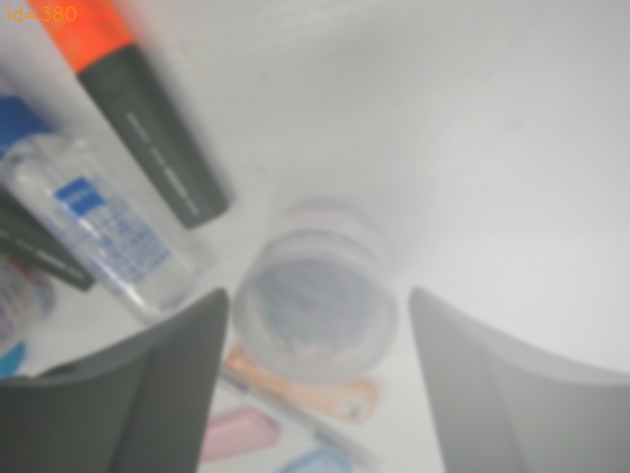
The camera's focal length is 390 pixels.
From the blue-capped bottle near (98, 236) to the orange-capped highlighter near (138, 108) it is 5.5 cm.
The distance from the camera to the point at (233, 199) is 17.7 cm.
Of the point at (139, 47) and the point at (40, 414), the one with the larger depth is the point at (139, 47).
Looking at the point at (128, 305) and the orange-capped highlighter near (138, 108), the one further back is the point at (128, 305).
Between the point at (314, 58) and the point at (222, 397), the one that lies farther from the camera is the point at (222, 397).
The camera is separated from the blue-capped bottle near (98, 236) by 15.9 cm.
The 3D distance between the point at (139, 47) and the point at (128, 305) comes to 10.6 cm.
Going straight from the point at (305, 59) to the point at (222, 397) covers 19.1 cm.
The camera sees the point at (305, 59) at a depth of 14.9 cm.
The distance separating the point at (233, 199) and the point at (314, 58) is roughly 6.9 cm.
